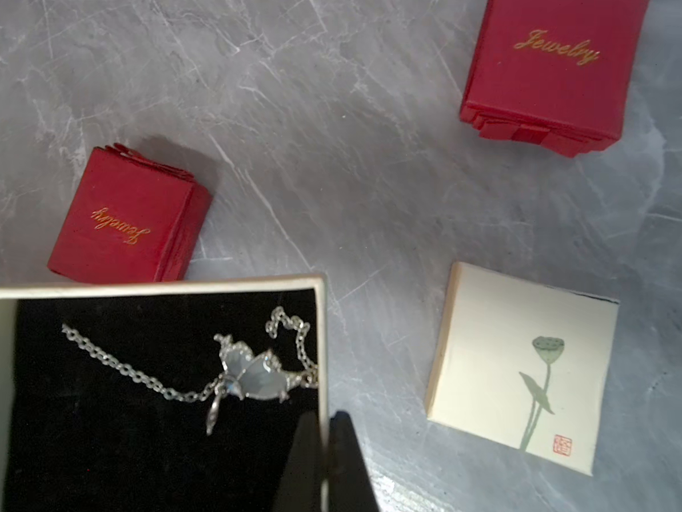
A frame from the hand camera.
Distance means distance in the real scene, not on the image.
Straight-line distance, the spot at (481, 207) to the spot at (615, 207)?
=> 3.2 inches
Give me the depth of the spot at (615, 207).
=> 9.7 inches
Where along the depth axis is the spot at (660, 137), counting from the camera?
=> 9.7 inches
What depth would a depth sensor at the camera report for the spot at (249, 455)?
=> 3.9 inches
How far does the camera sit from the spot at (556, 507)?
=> 9.6 inches
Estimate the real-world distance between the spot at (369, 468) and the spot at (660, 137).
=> 10.6 inches
